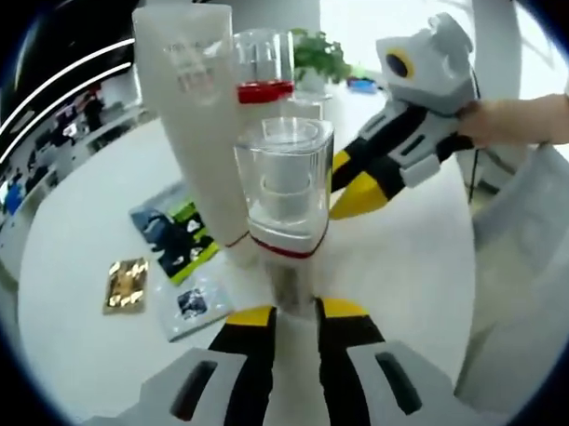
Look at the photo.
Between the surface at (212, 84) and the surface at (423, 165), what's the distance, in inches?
5.6

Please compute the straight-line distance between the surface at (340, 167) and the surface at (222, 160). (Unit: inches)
4.2

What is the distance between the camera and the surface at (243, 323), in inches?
3.4

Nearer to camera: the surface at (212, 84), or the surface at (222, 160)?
surface at (212, 84)

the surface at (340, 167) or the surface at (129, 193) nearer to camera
surface at (340, 167)

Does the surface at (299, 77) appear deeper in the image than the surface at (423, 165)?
Yes

